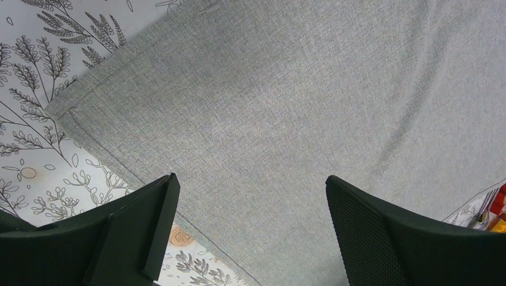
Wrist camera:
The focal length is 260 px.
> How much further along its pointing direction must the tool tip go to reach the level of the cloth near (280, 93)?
To be level with the cloth near (280, 93), the gripper must still advance 0.103 m.
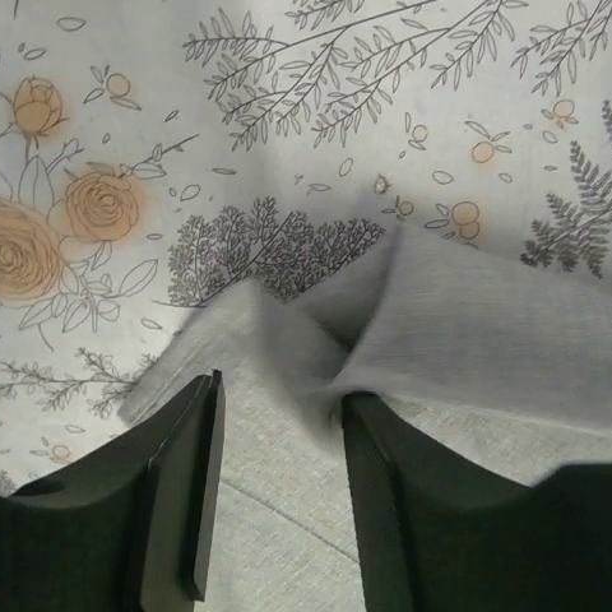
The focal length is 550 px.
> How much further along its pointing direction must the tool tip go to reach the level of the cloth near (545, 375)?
To be level with the cloth near (545, 375), the gripper must still advance 0.012 m.
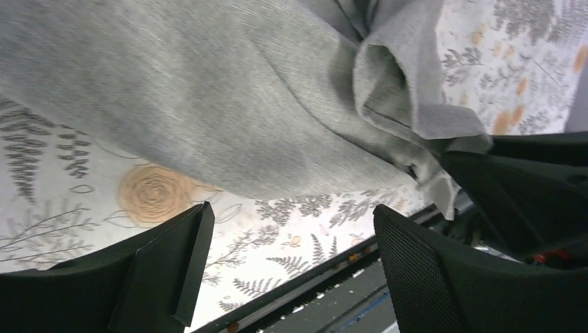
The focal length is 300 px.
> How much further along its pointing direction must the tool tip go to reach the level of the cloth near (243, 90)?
To be level with the cloth near (243, 90), the gripper must still advance 0.065 m.
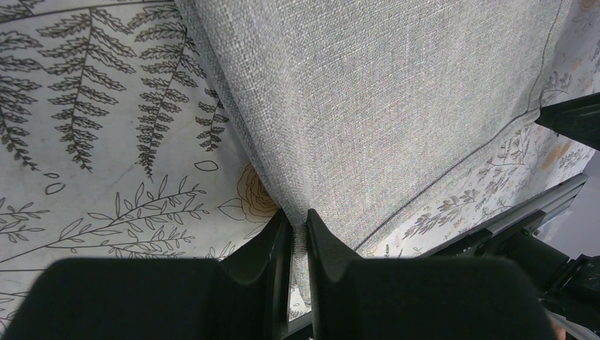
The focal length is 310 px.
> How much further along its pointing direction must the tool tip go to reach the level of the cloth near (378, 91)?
To be level with the cloth near (378, 91), the gripper must still advance 0.041 m.
